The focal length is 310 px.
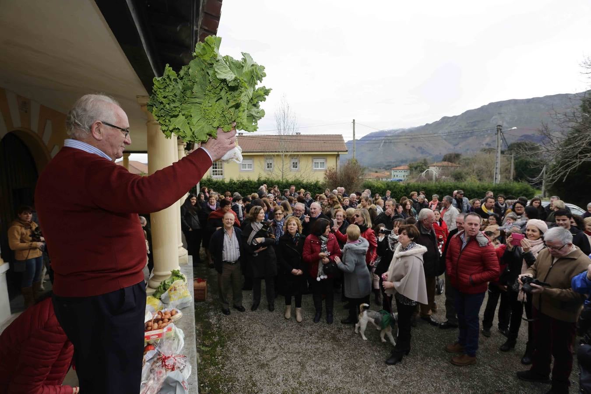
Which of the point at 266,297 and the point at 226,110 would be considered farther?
the point at 266,297

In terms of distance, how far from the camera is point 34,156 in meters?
6.39

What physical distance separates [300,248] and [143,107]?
3.45 metres

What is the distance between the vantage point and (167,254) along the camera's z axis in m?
4.83

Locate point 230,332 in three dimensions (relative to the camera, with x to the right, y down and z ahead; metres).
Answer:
(-1.11, 2.31, 5.30)

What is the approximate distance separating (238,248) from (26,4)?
458 cm

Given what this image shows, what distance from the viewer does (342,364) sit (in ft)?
14.5

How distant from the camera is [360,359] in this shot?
4559 millimetres

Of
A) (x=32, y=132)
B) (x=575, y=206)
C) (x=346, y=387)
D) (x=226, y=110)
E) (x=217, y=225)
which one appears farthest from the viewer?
(x=575, y=206)

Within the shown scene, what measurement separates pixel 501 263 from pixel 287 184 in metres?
20.7

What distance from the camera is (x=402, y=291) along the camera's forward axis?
423 cm

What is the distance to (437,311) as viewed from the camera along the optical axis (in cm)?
591

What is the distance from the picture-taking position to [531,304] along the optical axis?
14.5ft

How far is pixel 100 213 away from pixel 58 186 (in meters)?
0.21

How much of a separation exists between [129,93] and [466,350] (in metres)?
5.87

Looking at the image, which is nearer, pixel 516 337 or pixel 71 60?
pixel 71 60

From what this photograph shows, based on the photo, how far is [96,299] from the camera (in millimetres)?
1424

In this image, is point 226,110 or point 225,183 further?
point 225,183

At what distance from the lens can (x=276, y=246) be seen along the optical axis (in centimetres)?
638

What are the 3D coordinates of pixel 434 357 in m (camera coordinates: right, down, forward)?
(2.02, 2.33, 4.55)

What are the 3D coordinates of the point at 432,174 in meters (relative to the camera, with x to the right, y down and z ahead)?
(23.96, -4.01, 54.47)

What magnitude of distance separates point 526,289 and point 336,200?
4.84 m

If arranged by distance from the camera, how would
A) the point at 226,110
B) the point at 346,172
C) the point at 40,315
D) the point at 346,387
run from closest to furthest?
the point at 226,110
the point at 40,315
the point at 346,387
the point at 346,172
